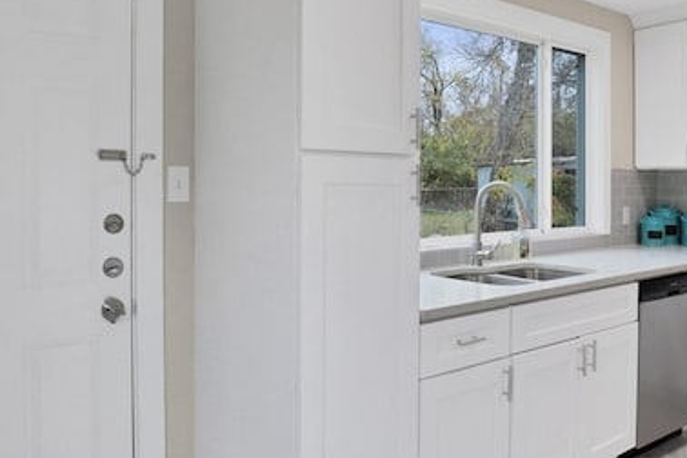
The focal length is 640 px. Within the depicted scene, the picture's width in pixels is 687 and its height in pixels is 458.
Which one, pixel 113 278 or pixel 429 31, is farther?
pixel 429 31

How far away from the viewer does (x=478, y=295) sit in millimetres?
2232

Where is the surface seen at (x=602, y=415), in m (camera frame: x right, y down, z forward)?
(1.05, 0.76, 2.72)

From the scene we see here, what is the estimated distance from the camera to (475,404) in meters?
2.16

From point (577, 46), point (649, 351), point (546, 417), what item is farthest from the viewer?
point (577, 46)

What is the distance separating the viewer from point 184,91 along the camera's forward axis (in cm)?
211

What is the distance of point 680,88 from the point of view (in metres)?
3.84

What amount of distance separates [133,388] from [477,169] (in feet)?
6.63

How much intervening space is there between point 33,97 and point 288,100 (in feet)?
2.55

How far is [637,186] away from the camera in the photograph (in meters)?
4.14

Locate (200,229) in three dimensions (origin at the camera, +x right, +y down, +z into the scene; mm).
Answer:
(-481, 2, 2112)

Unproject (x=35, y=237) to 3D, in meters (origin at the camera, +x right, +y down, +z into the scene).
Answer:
(-0.92, 0.02, 1.85)

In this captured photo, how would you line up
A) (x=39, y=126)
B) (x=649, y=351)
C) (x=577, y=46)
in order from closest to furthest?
(x=39, y=126) → (x=649, y=351) → (x=577, y=46)

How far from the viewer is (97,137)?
1933mm

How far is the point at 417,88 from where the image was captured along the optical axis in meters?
1.92

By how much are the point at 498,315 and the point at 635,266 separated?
1.15 m

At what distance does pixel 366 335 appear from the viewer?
184 cm

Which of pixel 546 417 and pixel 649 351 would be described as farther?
pixel 649 351

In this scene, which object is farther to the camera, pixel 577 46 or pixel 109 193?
pixel 577 46

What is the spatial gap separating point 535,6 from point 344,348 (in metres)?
2.42

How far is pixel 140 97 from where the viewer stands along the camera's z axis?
199 cm

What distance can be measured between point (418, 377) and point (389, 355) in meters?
0.15

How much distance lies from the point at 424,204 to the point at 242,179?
4.49ft
